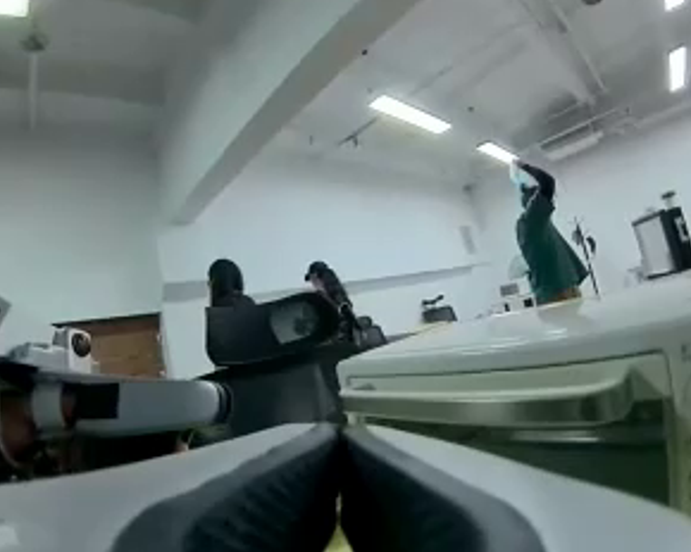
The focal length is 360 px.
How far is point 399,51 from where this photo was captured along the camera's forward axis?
120.62 inches

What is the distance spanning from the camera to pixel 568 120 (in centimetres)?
480.7

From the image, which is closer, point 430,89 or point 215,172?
point 215,172

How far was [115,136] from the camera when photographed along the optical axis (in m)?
2.824

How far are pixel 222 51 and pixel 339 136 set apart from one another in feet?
8.029

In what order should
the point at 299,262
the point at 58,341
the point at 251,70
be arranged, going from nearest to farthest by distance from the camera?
1. the point at 58,341
2. the point at 251,70
3. the point at 299,262

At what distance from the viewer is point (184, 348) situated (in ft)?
9.459

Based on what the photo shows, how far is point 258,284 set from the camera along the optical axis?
11.119 ft

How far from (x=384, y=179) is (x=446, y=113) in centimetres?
123.6

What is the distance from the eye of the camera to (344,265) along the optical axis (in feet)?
13.490

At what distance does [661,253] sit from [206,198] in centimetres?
336.8

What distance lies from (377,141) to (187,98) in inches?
104.68

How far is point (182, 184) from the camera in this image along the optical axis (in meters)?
2.558

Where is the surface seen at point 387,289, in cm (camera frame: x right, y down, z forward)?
(52.8, 16.9, 453.2)

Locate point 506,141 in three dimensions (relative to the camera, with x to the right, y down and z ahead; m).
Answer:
(2.651, -2.179, 5.362)

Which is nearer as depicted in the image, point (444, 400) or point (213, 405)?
point (213, 405)

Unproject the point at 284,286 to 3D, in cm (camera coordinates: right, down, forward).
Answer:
(-61.1, 11.2, 357.8)

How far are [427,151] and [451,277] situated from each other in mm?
1961

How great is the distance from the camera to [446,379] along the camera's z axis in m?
0.332

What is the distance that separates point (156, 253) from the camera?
9.494 feet

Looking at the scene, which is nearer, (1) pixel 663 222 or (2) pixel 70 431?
(2) pixel 70 431

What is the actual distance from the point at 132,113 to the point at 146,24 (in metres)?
0.923

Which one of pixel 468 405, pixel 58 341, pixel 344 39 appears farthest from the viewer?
pixel 344 39
